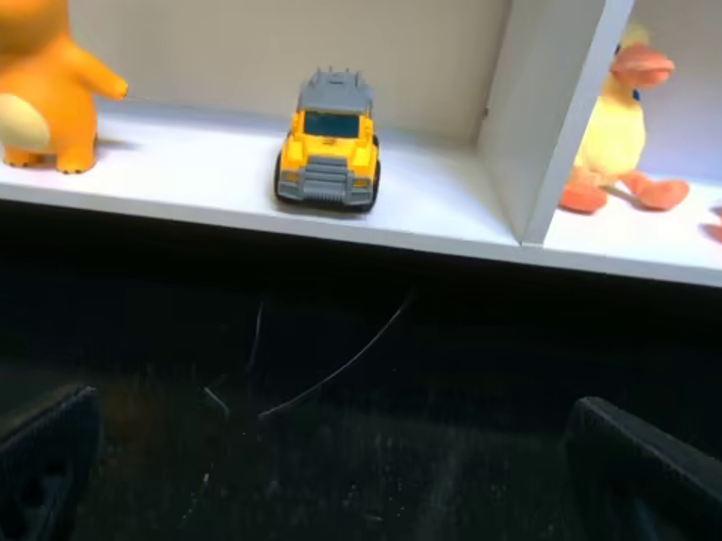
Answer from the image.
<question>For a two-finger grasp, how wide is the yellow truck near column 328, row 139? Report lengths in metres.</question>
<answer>0.055 metres</answer>
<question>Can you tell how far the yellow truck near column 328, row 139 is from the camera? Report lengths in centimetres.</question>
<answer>28.2 centimetres</answer>
